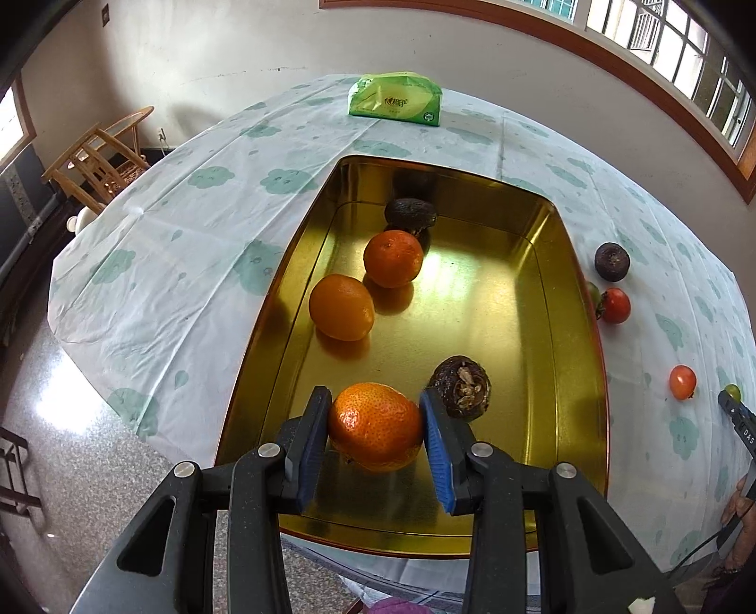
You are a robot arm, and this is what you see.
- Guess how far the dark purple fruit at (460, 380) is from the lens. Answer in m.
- 0.143 metres
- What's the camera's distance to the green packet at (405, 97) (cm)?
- 32.1 centimetres
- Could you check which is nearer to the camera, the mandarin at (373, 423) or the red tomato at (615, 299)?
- the mandarin
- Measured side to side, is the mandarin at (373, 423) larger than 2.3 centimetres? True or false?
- true
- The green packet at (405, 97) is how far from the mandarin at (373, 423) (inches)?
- 16.6 inches
